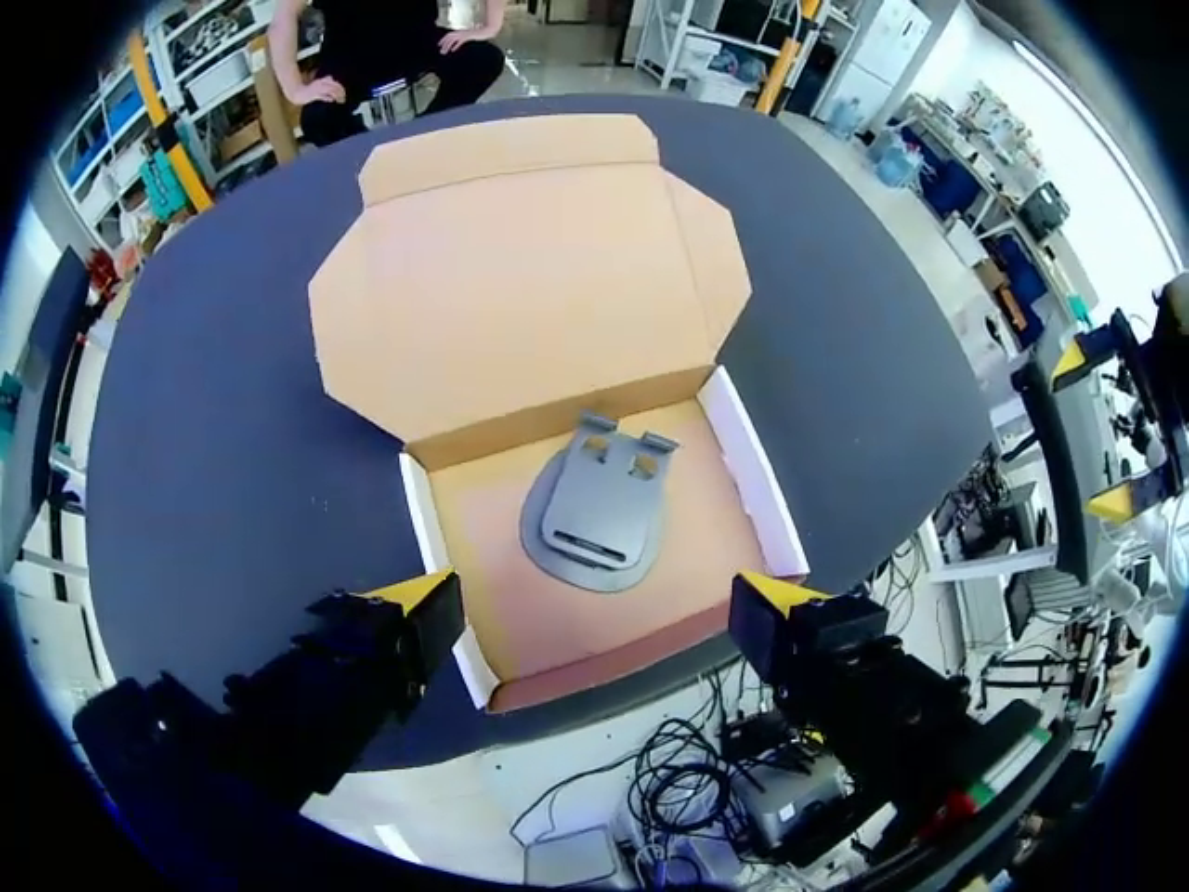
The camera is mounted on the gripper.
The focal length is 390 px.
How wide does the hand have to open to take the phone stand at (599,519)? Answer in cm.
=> approximately 8.2 centimetres
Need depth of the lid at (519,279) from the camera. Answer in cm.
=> approximately 19.7 centimetres
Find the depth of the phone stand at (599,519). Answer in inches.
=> approximately 8.3 inches
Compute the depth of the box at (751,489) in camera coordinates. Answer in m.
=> approximately 0.230 metres
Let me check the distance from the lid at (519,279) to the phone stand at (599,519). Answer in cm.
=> approximately 13.8 centimetres
